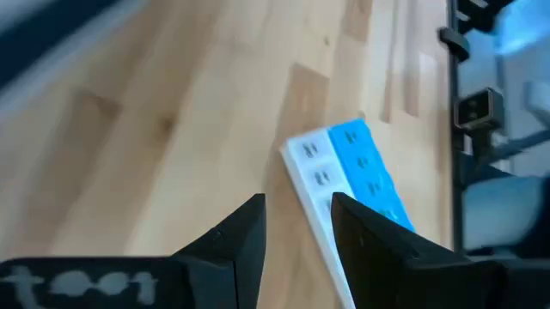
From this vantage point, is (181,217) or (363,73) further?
(363,73)

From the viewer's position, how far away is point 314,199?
238mm

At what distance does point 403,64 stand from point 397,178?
0.544 ft

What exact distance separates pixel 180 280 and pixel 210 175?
21.2cm

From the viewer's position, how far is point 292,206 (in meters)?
0.26

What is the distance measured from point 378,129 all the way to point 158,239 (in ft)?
0.84

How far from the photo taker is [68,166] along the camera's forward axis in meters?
0.20

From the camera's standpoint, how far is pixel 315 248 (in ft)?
0.84

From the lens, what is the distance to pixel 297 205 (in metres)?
0.26

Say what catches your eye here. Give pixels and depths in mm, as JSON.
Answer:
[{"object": "organizer", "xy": [348, 172], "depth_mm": 254}]

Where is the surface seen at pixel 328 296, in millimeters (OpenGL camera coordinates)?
(46, -125, -248)

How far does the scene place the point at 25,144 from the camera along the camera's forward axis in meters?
0.20

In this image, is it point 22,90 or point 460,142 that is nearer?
point 22,90

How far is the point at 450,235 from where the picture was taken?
31.9cm

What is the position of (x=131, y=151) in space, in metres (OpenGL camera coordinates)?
(-0.117, 0.005, -0.224)

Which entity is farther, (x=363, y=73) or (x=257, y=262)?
(x=363, y=73)

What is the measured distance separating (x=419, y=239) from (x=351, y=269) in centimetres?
2.6

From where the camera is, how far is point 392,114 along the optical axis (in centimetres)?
34.0
